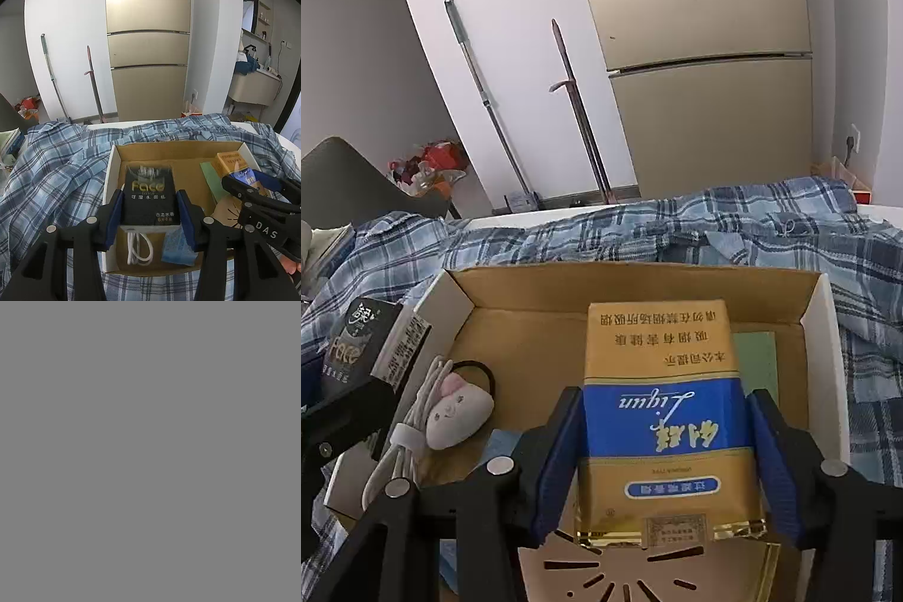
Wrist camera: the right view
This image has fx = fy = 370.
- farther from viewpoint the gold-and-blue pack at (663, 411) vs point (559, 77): point (559, 77)
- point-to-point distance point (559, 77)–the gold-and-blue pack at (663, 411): 152.1 centimetres
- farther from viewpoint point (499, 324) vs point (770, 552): point (499, 324)
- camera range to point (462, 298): 25.5 centimetres
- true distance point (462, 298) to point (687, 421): 20.0 centimetres
